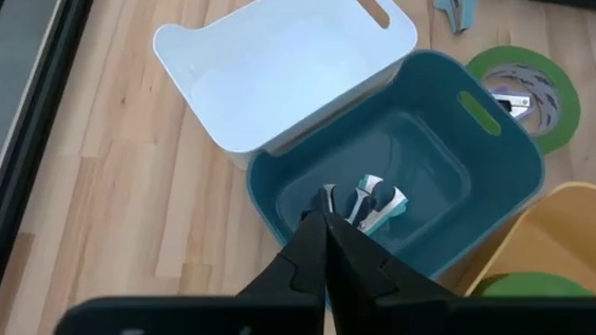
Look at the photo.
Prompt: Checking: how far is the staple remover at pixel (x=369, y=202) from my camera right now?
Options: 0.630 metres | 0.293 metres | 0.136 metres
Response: 0.293 metres

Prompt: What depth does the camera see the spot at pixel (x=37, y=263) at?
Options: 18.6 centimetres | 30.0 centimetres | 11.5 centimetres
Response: 30.0 centimetres

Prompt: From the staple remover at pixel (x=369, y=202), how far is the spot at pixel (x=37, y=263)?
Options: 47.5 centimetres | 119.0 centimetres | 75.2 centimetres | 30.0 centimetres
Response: 30.0 centimetres

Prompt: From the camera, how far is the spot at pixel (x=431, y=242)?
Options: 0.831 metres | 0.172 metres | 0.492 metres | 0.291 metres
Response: 0.291 metres

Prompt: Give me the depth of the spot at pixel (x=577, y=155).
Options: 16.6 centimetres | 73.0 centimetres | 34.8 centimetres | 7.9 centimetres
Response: 34.8 centimetres

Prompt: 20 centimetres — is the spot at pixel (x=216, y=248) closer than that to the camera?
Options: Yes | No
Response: No

